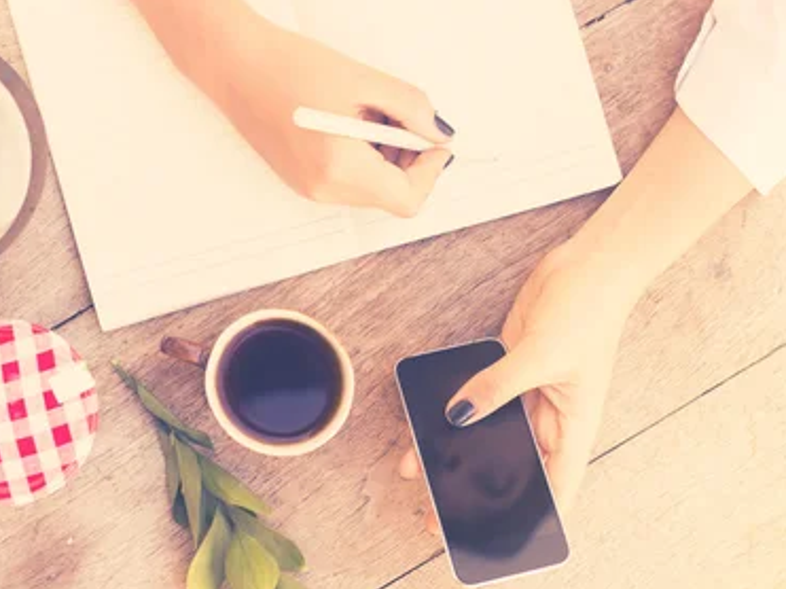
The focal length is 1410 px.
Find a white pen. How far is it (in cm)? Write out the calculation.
Pixel: (361, 130)
Opposite edges: (293, 115), (445, 147)
Size in pixels = sqrt((445 - 293)**2 + (147 - 115)**2) = 155 px
Physical size ~ 8.7 cm
Depth = focal length * physical size / size in pixels = 1410 * 8.7 / 155 = 79.1 cm
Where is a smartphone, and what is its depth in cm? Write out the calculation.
Pixel: (481, 471)
Opposite edges: (433, 352), (522, 573)
Size in pixels = sqrt((522 - 433)**2 + (573 - 352)**2) = 238 px
Physical size ~ 13.2 cm
Depth = focal length * physical size / size in pixels = 1410 * 13.2 / 238 = 78.2 cm
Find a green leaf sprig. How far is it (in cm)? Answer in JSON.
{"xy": [236, 545], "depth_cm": 77.0}
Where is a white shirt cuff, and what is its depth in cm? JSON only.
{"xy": [748, 106], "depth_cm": 81.8}
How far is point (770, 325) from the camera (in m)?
0.842
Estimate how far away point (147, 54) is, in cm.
83.6
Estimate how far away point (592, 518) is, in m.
0.823
